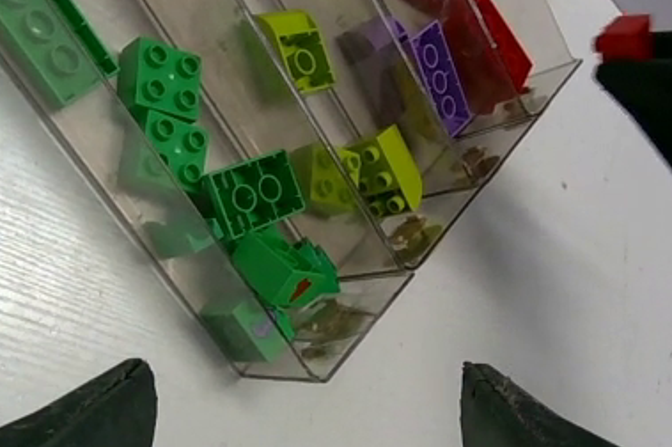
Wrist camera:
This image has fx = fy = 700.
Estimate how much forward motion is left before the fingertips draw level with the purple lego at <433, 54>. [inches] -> 11.3 in
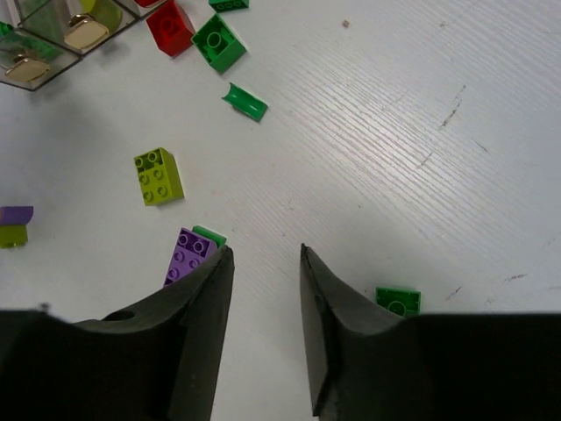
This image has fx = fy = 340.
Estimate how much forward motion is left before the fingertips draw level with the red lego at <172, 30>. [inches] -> 9.3 in
